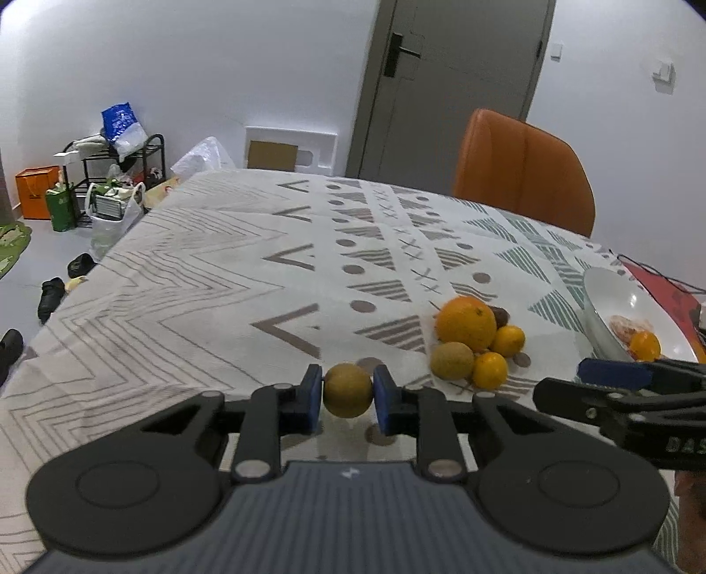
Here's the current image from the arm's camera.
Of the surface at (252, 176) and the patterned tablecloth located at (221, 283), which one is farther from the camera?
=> The surface at (252, 176)
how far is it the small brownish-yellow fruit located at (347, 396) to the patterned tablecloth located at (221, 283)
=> Around 15 cm
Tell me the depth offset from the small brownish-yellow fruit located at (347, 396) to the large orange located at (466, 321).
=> Around 8 cm
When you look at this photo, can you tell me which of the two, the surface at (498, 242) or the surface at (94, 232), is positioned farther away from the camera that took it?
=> The surface at (94, 232)
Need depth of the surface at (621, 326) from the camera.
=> Around 27 cm
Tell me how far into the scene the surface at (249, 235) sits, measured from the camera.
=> Around 29 cm
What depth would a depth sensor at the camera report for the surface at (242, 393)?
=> Around 17 cm
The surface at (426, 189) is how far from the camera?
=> Around 169 cm
